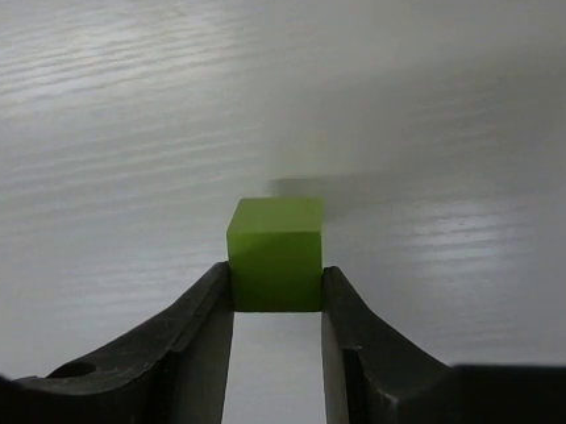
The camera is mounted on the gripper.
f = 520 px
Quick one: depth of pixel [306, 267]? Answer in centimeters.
13.7

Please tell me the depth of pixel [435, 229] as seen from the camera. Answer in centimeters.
17.6

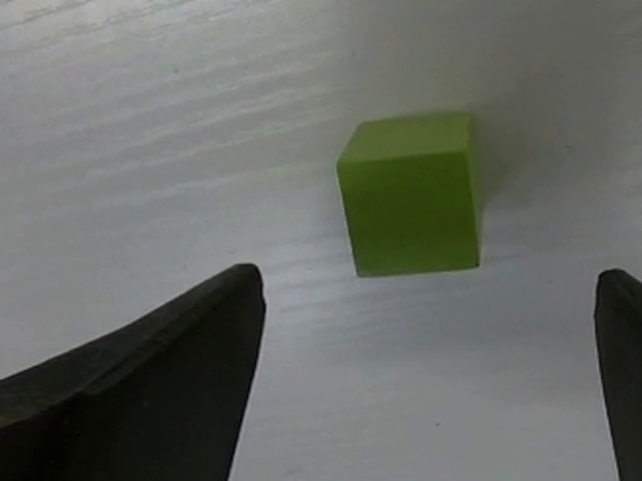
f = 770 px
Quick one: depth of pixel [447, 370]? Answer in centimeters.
18.8

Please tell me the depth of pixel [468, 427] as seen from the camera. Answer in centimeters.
19.4

